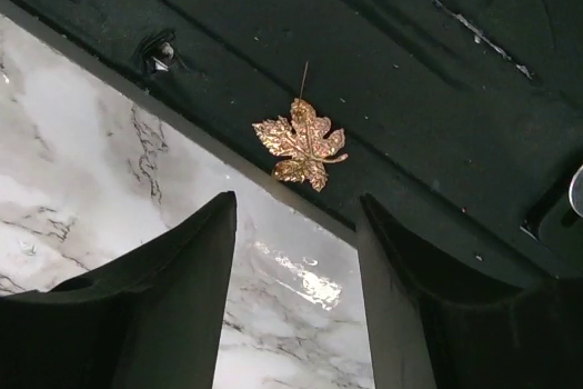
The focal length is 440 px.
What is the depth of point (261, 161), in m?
0.184
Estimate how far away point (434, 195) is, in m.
0.190
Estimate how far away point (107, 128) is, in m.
0.176
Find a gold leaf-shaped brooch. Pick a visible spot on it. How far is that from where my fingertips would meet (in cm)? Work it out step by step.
Where the fingertips would meet: at (295, 203), depth ≈ 14.9 cm
Gold leaf-shaped brooch: at (302, 143), depth ≈ 18.2 cm
Forward = object depth − fingertip depth = 18.2 − 14.9 = 3.3 cm
Right of the fingertips ≈ 0.2 cm
Down from the fingertips ≈ -2.1 cm
Straight-line distance = √(forward² + right² + down²) = √(3.3² + 0.2² + (-2.1)²) = 3.9 cm
